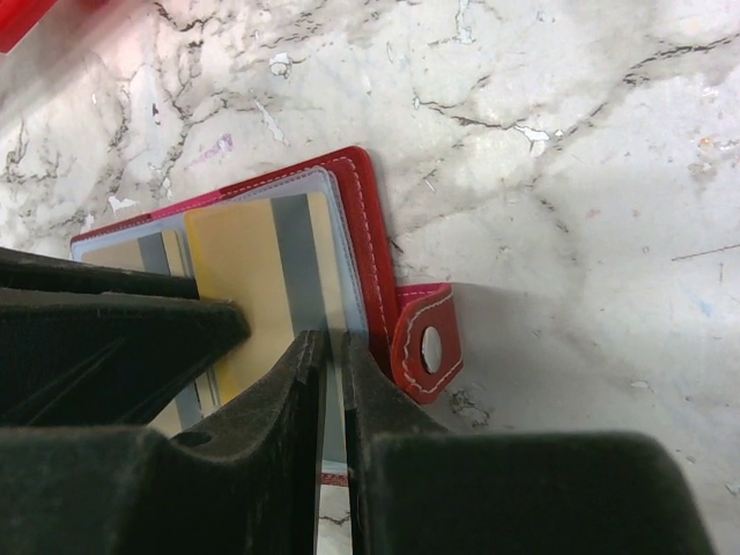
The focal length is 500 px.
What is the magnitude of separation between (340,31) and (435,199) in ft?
0.183

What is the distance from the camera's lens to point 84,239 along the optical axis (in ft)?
0.686

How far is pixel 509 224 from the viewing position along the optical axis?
5.02 inches

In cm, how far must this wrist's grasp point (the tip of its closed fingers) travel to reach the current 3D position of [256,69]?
9.1

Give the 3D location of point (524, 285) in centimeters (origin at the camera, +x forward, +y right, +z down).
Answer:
(12.8, 3.9, 0.2)

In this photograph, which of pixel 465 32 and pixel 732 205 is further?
pixel 465 32

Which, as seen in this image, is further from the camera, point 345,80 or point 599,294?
point 345,80

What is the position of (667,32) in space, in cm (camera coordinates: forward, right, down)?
(10.6, 6.2, -5.1)

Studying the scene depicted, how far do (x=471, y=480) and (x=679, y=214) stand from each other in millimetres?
102

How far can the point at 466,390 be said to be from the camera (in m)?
0.140

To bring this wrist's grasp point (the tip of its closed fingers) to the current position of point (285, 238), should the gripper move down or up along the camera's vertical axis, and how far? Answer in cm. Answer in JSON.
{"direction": "up", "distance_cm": 3.2}

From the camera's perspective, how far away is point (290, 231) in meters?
0.151

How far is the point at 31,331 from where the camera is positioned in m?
0.121

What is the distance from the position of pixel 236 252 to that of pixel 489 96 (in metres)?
0.089

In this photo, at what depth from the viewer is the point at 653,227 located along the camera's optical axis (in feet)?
0.368

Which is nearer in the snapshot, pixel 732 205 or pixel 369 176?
pixel 732 205

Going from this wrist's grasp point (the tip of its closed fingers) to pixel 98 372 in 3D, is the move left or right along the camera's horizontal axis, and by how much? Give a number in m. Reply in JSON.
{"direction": "left", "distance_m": 0.064}

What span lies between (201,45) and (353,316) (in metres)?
0.107

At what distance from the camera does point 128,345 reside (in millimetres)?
138

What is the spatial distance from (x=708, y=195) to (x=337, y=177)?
89 mm

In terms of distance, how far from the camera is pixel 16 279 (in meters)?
0.140

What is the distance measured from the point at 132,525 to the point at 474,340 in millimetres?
113

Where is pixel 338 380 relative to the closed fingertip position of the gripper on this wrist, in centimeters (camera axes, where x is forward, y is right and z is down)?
(0.6, 0.1, 1.2)

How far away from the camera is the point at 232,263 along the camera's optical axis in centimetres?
16.3

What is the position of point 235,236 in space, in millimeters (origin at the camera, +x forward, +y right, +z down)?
(160, -43, -13)
